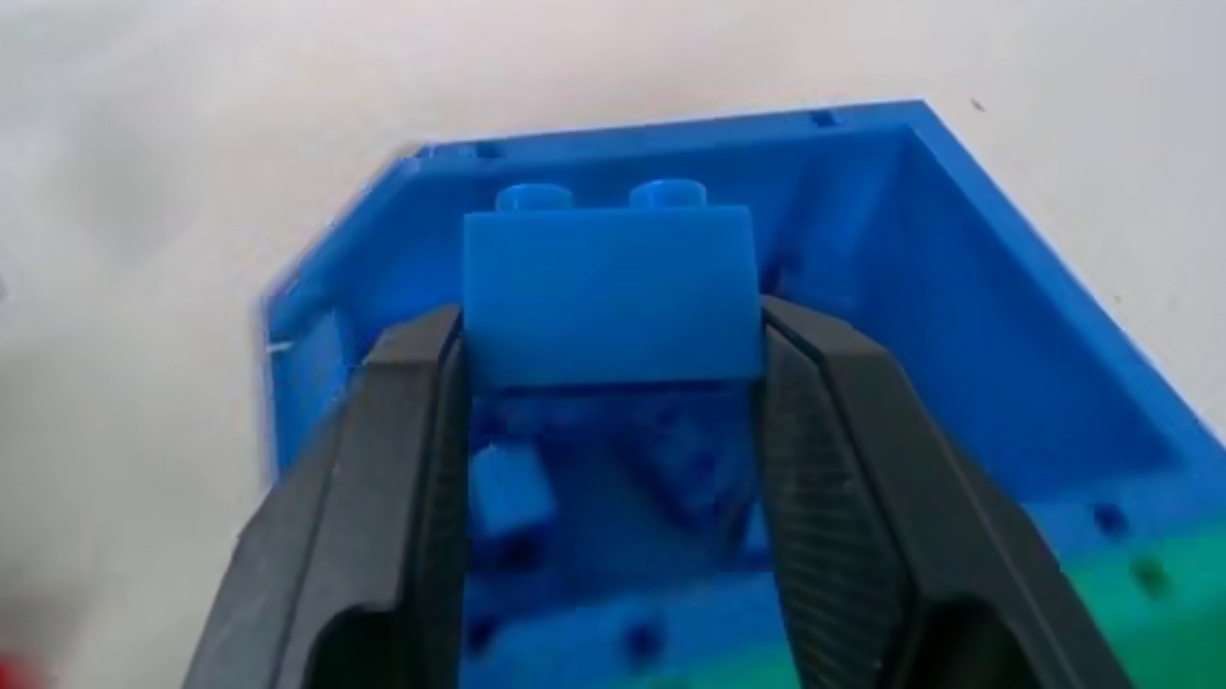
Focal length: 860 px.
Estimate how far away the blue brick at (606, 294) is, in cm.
9.4
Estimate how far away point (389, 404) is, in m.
0.073
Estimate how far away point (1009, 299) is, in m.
0.194
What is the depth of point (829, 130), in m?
0.219
